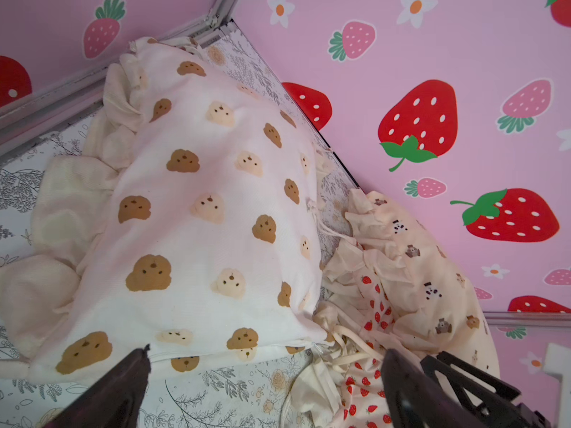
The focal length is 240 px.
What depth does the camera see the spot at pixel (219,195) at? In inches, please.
10.2 inches
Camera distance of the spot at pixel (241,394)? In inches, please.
13.5 inches
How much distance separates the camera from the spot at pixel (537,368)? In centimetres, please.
71.2 centimetres
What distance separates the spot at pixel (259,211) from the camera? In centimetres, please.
30.0 centimetres
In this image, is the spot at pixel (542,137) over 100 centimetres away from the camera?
No
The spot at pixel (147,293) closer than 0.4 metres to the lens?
Yes
